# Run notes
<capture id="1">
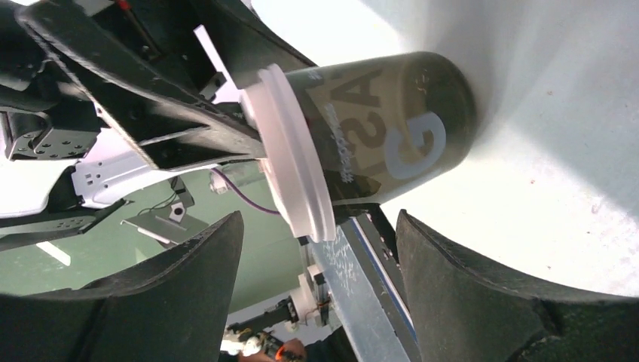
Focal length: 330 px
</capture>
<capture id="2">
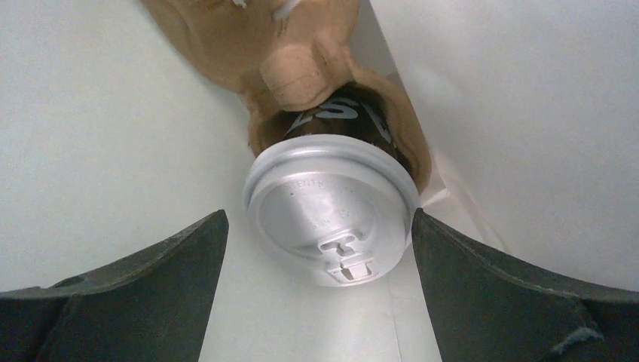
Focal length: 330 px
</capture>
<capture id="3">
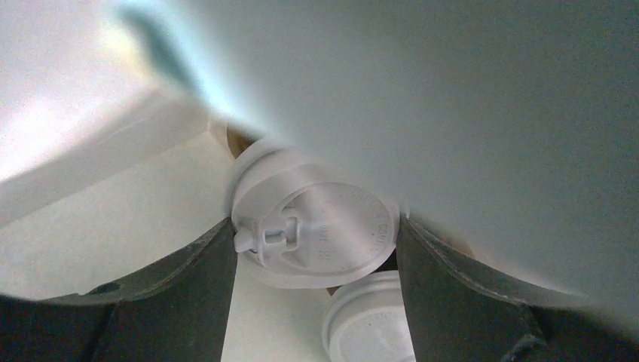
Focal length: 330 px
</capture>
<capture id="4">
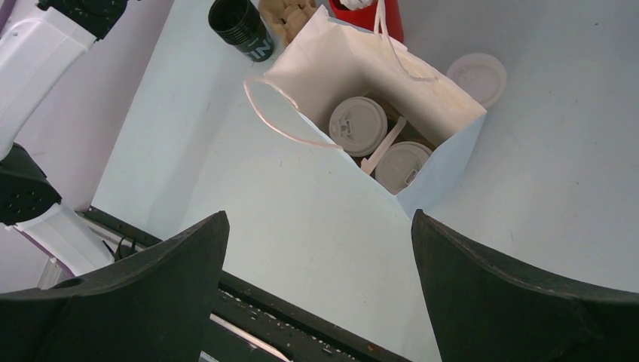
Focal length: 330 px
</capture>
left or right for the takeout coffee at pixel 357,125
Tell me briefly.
Right!

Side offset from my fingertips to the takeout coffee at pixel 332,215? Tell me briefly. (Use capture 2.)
Just about 0.7 cm right.

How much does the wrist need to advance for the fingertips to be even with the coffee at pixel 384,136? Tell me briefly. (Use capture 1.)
About 1.8 cm, forward only.

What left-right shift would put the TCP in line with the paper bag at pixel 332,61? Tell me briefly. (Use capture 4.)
Maybe 1.6 cm right.

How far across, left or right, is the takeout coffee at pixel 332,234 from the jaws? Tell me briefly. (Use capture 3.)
0.6 cm right or so.

